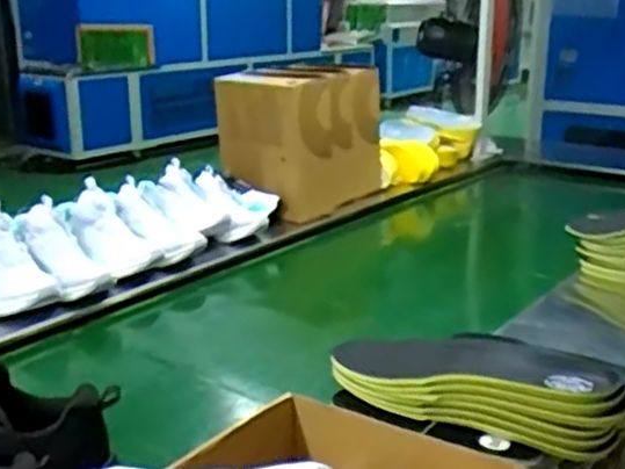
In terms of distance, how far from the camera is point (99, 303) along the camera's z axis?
128.3 cm

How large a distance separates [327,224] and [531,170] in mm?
967

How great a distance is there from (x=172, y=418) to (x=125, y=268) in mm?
372

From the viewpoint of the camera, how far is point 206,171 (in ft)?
5.187

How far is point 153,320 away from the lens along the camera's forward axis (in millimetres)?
1313

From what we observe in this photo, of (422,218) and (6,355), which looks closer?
(6,355)

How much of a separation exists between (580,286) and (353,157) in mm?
604

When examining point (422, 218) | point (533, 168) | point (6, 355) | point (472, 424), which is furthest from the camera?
point (533, 168)

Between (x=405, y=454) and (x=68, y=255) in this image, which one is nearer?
(x=405, y=454)

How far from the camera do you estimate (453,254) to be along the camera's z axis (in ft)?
6.721

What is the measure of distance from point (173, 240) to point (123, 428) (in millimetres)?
519

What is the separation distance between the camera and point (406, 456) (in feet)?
2.427

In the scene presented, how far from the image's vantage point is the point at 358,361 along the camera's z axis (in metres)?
0.834

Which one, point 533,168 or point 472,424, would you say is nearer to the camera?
point 472,424

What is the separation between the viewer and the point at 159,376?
41.84 inches

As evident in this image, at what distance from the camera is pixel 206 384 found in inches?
42.08

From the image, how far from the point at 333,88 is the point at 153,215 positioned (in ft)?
1.525

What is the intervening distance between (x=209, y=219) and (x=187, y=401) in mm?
540

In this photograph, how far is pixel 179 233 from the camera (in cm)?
146.0

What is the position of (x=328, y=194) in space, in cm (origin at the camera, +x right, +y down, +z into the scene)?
(3.4, -8.5, 170.6)

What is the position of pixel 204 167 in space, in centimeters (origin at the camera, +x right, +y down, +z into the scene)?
(-20.9, -13.0, 157.5)

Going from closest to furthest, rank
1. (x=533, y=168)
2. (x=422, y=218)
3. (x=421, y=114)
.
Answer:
(x=422, y=218)
(x=421, y=114)
(x=533, y=168)

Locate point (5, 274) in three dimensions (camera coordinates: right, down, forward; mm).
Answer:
(-465, 60, 1234)
